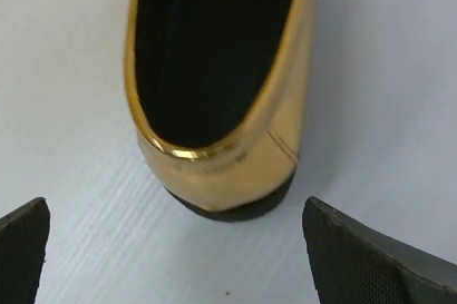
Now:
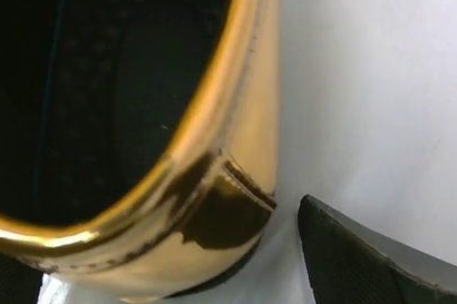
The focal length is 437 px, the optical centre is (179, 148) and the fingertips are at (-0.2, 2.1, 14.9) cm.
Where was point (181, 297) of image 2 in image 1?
[233, 225]
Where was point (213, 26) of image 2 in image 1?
[268, 50]
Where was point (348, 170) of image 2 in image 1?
[347, 161]
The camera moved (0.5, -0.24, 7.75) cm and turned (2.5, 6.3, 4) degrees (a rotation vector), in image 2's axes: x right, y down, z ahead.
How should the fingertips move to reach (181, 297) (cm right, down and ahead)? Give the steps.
Match in image 1: (233, 225)
Lens distortion: small
With the camera's turn undone = (233, 225) rotated by (-2.5, -6.3, -4) degrees = (191, 242)
Shift in y = 242 − 297 = -55 px
Pixels from centre = 242 − 148 = 94 px
Depth = (focal length × move down − pixels from centre × move ahead) ÷ shift = (437 × (-0.24) − 94 × 7.75) ÷ (-55) = (-104.88 − 728.5) ÷ (-55) = -833.38 ÷ (-55) = 15.2 cm
Right of the camera = (x − centre x) × depth ÷ focal length = (181 − 179) × 15.2 ÷ 437 = 0.1 cm
Down from the camera = (y − centre y) × depth ÷ focal length = (297 − 148) × 15.2 ÷ 437 = 5.2 cm
From the fingertips = (right, down, depth) − fingertips = (0.1, 5.2, 15.2) − (-0.2, 2.1, 14.9) = (0.3, 3.1, 0.3) cm
Is that point where the fingertips would close? no
